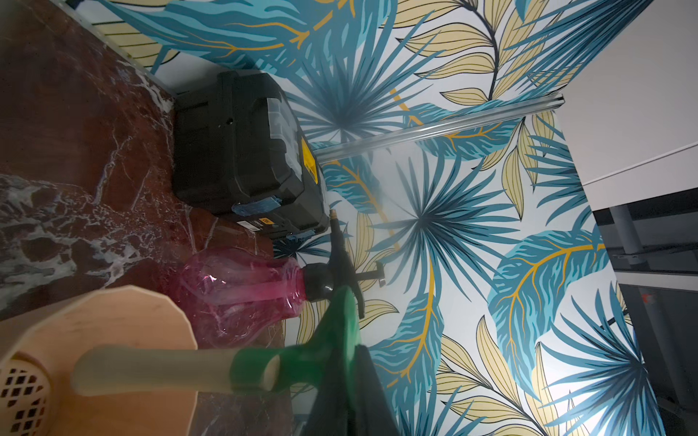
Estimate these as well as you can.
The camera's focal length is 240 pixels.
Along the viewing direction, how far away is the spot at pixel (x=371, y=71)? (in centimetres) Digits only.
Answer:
52.1
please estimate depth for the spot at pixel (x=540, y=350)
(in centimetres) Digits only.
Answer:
66.5
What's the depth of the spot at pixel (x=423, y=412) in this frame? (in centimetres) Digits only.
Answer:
67.9
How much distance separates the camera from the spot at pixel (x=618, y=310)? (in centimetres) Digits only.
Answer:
65.5
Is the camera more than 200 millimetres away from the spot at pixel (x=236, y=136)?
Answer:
yep
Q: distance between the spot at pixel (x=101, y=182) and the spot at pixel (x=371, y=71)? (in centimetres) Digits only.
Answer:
48.3
